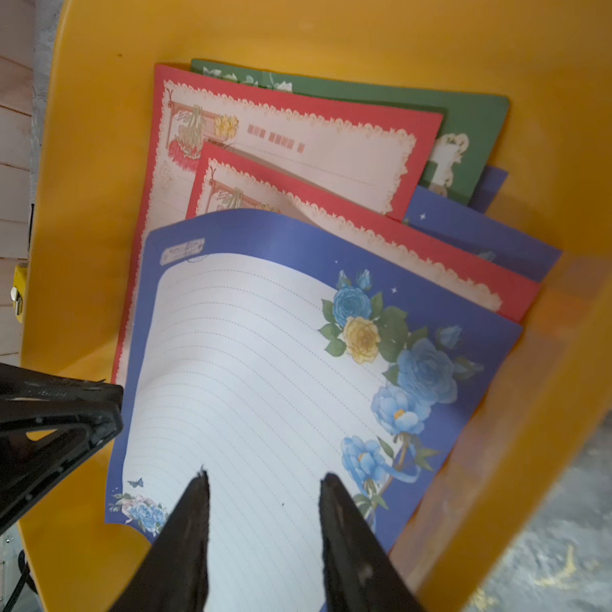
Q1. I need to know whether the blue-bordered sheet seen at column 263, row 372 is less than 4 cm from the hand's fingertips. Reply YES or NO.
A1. NO

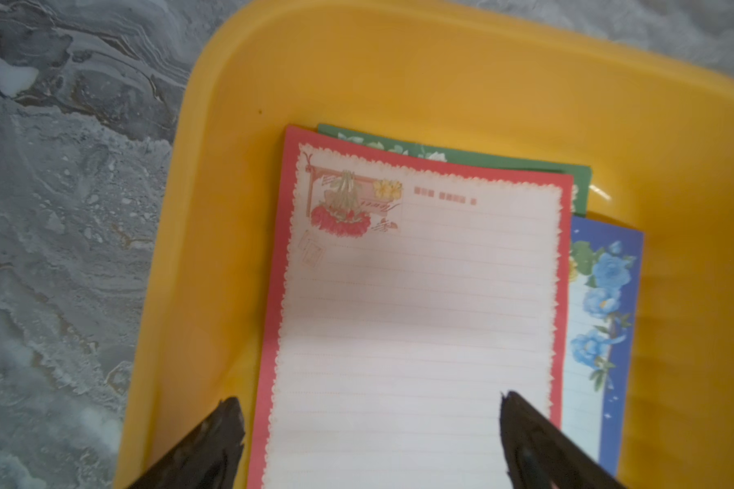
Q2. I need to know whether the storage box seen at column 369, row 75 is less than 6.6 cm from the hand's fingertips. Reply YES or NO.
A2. NO

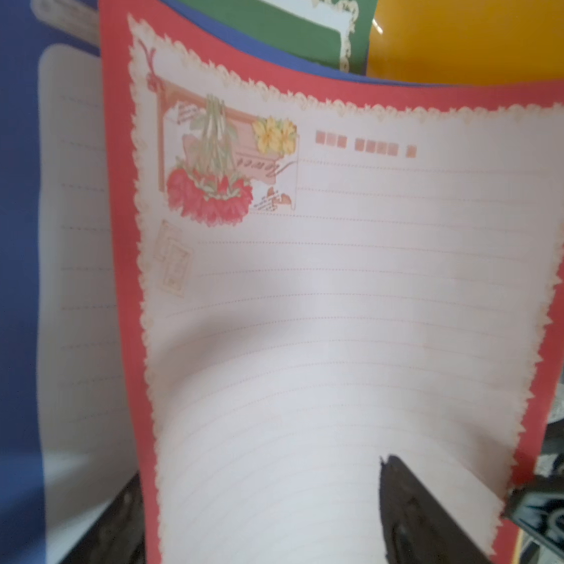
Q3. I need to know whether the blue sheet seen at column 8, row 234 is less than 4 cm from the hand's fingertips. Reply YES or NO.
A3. NO

